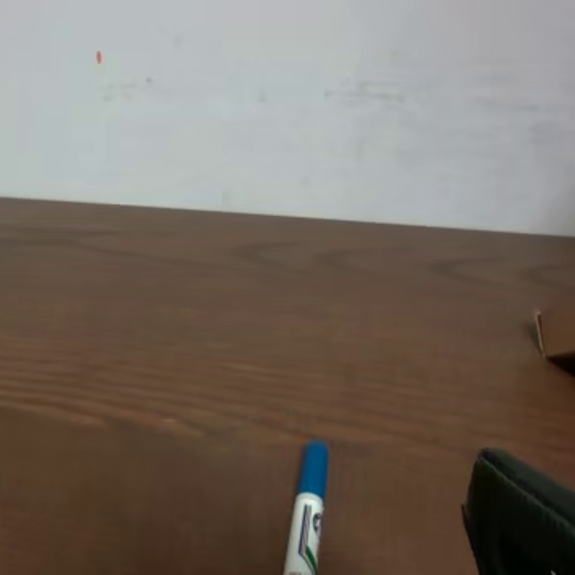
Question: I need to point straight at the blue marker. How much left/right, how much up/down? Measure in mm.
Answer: right 44 and down 146

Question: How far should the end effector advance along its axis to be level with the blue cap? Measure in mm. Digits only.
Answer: 162

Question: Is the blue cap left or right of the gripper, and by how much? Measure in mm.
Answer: right 53

